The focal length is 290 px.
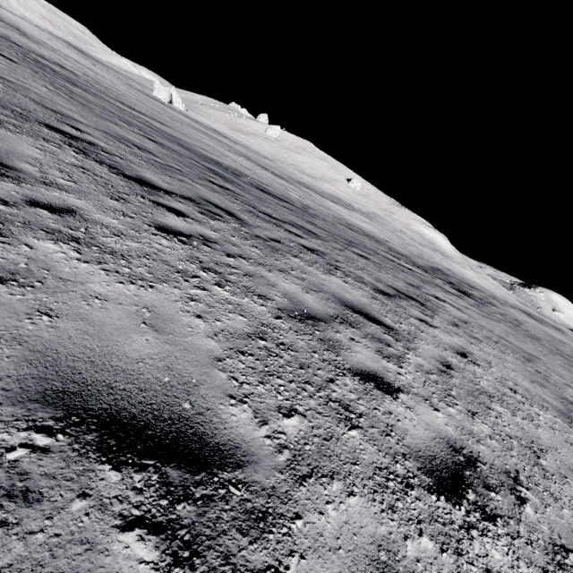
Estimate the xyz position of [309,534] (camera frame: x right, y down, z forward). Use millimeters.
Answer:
(116, 1256, 1453)

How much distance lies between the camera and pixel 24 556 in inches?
37.7

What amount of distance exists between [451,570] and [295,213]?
11986 millimetres

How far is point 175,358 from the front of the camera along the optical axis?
79.8 inches

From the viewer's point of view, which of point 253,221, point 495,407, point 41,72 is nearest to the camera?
point 495,407

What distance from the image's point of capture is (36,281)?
6.63ft

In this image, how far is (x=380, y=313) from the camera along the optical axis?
5.46m

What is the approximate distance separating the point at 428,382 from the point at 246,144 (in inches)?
2316

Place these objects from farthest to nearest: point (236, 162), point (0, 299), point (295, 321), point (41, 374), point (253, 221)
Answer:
point (236, 162) > point (253, 221) > point (295, 321) > point (0, 299) > point (41, 374)

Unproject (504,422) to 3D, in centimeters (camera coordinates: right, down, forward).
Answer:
(294, 183, 387)

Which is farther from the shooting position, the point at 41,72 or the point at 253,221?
the point at 41,72

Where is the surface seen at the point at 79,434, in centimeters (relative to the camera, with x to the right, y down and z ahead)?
(-97, 69, 134)

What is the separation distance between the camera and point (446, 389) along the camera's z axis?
12.7 ft

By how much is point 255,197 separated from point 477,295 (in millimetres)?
22250

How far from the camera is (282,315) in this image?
3430 mm

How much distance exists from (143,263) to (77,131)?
18.9 feet

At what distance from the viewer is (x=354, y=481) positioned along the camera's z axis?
187cm

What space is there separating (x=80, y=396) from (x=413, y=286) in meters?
10.9

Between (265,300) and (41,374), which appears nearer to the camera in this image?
(41,374)

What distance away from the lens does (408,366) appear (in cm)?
393

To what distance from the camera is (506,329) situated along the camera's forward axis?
12.8 m

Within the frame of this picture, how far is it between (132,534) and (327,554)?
3.03 feet

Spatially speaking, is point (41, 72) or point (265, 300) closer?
point (265, 300)
